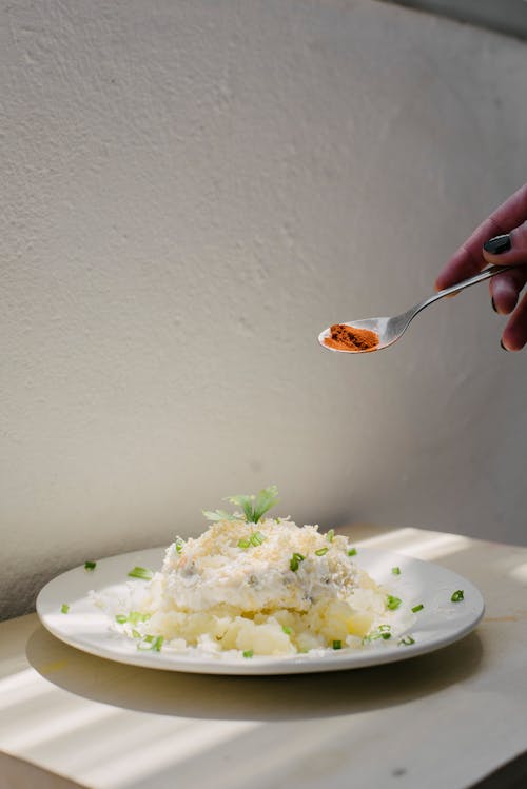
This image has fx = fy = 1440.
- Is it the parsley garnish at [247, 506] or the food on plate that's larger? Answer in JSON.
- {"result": "food on plate"}
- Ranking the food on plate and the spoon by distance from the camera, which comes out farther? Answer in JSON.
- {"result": "spoon"}
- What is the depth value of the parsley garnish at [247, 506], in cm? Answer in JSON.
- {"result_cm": 84.3}
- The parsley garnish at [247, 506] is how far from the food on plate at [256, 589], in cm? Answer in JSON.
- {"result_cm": 9.9}
